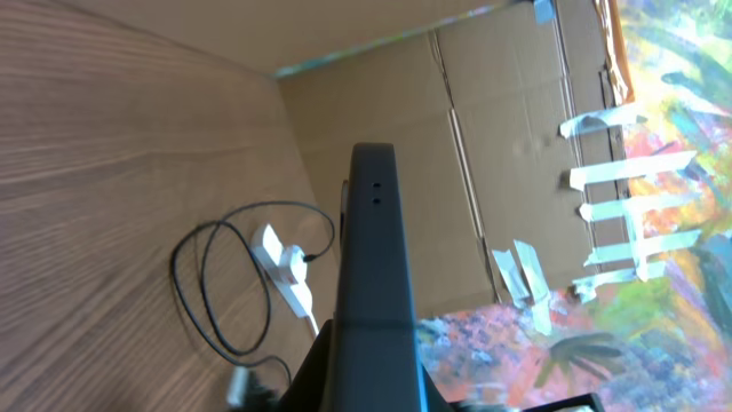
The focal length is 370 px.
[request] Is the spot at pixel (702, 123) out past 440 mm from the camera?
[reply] yes
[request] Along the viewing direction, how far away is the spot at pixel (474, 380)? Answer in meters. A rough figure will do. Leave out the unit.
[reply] 1.23
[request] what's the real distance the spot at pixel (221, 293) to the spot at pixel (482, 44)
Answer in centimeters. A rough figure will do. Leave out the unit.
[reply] 88
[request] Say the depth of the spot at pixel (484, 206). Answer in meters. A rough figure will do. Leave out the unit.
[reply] 1.08
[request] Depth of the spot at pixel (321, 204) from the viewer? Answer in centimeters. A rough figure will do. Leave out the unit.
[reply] 111
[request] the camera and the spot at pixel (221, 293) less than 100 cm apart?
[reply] yes
